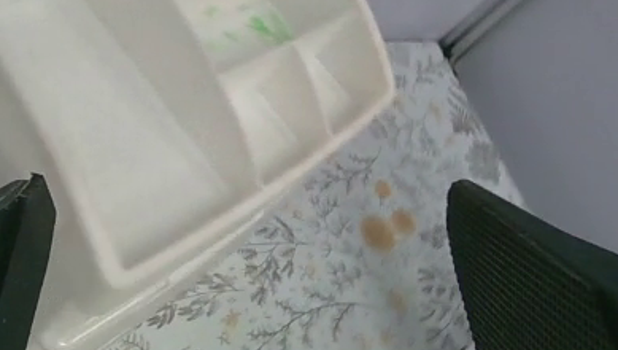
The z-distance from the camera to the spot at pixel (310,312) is 23.8 in.
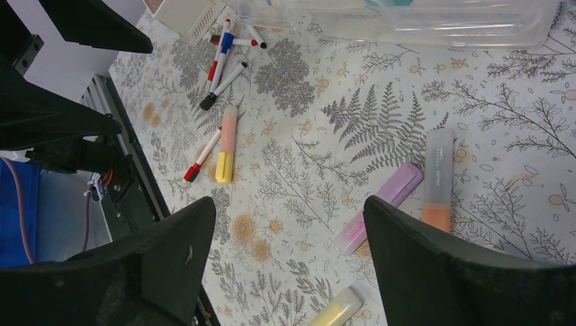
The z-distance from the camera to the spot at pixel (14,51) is 8.9 in.
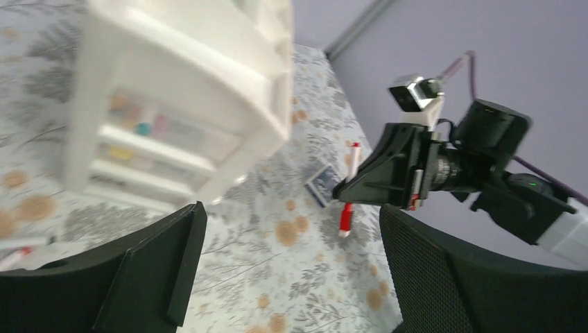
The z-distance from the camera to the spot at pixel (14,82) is 14.4 in.
